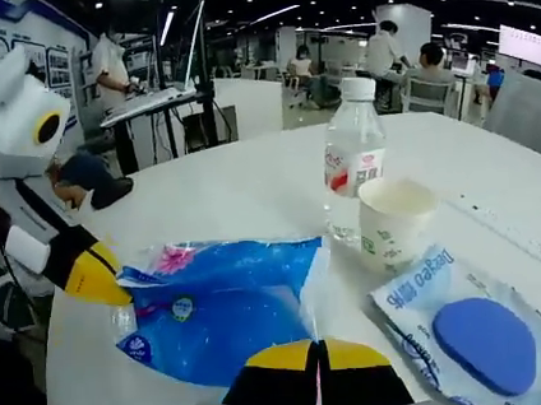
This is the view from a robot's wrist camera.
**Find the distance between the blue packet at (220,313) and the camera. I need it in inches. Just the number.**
6.0

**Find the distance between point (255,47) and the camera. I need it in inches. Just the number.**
206.2

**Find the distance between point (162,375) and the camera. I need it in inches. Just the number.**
7.1

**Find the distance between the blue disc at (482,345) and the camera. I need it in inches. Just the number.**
5.5

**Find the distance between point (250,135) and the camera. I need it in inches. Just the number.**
86.4

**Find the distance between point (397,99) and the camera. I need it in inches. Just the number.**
123.8

